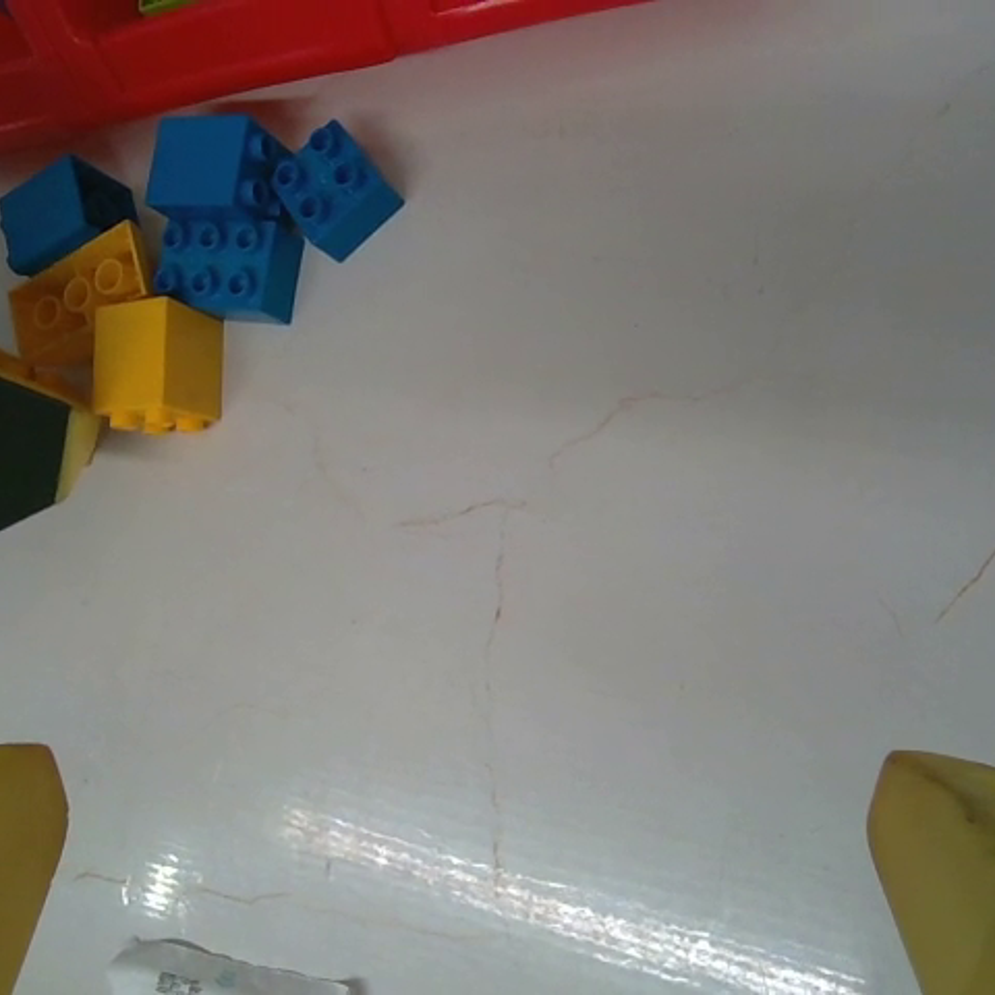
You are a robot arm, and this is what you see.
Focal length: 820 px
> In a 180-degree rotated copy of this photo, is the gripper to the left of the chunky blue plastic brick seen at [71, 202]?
yes
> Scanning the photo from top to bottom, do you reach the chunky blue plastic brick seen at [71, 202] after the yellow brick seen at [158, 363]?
no
